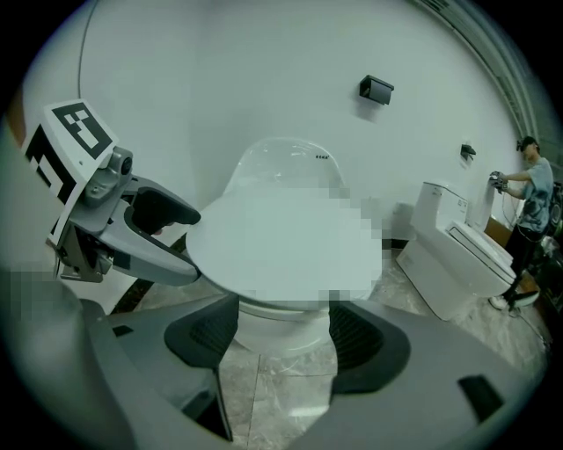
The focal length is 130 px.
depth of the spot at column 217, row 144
It's roughly 72.1 cm from the lens.
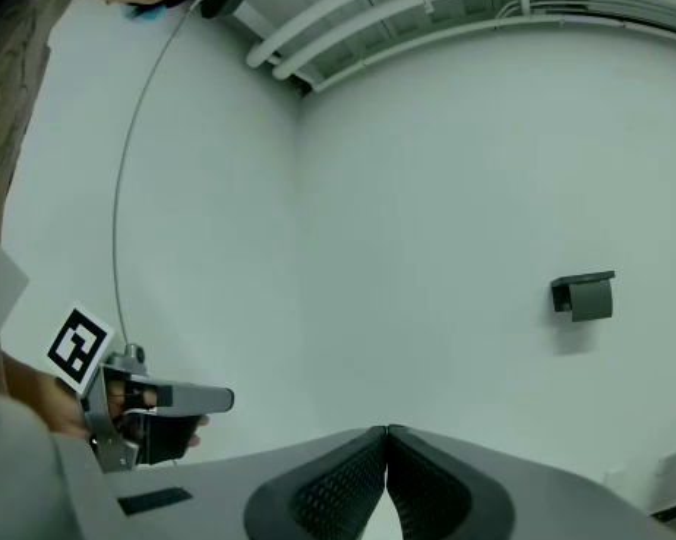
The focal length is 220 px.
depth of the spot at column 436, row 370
It's roughly 66.5 cm from the lens.
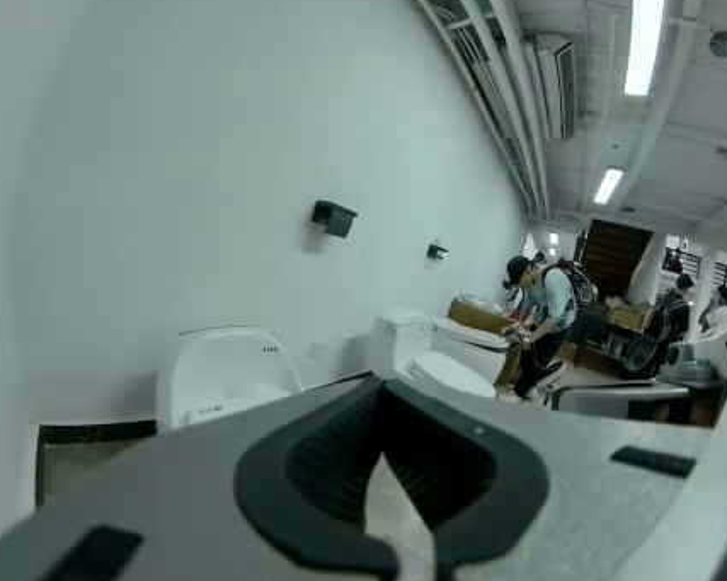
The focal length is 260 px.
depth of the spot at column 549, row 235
It's roughly 447.2 cm from the lens.
